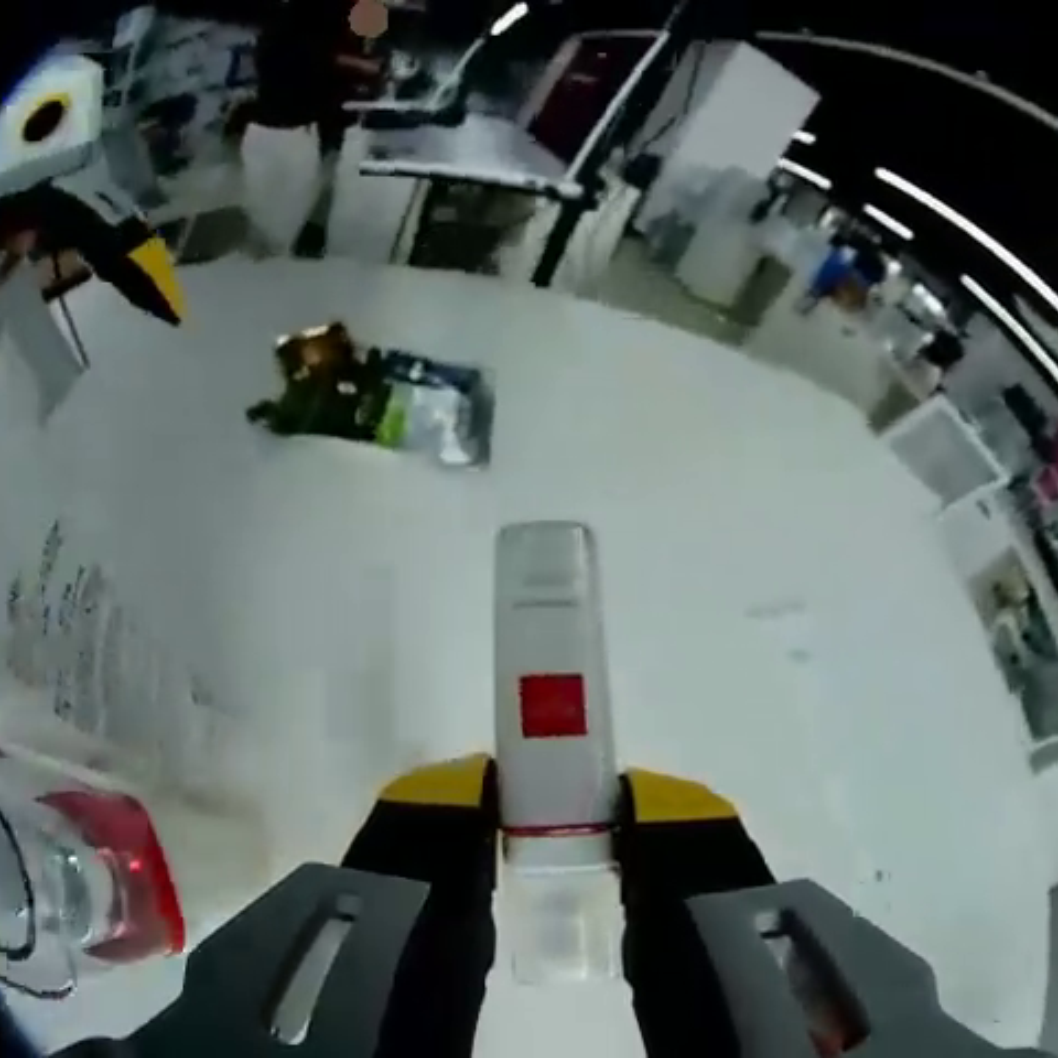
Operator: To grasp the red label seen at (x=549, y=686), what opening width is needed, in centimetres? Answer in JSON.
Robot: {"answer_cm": 1.4}
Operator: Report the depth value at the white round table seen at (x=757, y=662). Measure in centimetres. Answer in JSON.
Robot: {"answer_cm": 30.8}
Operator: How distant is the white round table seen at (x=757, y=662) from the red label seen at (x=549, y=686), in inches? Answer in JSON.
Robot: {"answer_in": 10.0}
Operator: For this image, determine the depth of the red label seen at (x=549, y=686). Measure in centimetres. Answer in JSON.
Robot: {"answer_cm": 10.4}
